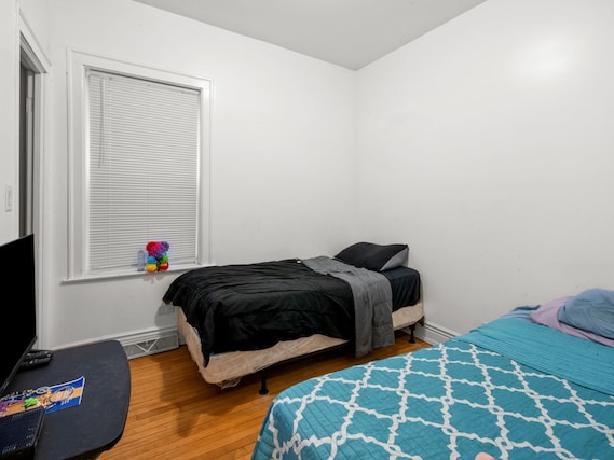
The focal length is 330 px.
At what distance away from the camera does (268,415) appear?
1227mm

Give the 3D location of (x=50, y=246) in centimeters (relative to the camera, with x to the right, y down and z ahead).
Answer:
(-187, 12, 238)

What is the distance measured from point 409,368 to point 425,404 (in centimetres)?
24

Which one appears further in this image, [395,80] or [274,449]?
[395,80]

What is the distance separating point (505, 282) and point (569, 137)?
3.49 ft

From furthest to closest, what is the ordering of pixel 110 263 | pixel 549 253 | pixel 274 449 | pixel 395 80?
pixel 395 80 > pixel 110 263 > pixel 549 253 > pixel 274 449

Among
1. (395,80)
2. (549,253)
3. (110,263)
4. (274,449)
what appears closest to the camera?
(274,449)

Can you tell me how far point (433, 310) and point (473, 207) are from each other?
1.00 meters

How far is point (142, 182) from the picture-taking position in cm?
274

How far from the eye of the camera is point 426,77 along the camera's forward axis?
2.97 metres

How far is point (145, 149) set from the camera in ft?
8.99

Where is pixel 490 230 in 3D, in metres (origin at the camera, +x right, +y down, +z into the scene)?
(1.42, 0.00, 2.51)

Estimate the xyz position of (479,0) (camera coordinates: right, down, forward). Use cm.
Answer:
(132, -175, 248)

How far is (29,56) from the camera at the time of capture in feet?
6.54

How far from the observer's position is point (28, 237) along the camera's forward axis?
130cm

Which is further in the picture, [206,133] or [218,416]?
[206,133]

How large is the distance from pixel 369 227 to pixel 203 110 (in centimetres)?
209

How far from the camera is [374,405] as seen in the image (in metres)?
1.17

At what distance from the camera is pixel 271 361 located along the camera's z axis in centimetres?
216

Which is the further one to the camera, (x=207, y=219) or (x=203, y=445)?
(x=207, y=219)

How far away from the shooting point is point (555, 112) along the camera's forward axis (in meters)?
2.12

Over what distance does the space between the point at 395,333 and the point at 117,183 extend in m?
2.83

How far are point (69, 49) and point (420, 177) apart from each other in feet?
9.87
